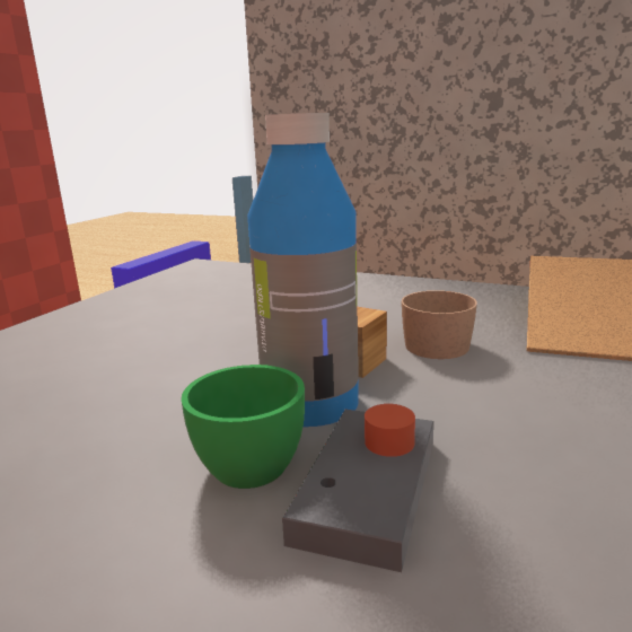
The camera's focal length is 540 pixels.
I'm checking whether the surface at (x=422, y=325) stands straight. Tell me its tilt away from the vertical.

about 4 deg

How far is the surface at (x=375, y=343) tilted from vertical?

about 0 deg

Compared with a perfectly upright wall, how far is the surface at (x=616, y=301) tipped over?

about 65 deg

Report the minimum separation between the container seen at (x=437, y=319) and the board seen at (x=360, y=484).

about 0.098 m

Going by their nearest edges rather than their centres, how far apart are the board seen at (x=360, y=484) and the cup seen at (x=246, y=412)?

about 0.010 m

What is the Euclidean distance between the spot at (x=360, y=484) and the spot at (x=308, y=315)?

about 0.084 m

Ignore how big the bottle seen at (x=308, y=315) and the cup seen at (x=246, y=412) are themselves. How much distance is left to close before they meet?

about 0.012 m

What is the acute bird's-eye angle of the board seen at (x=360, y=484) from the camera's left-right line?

about 71 deg

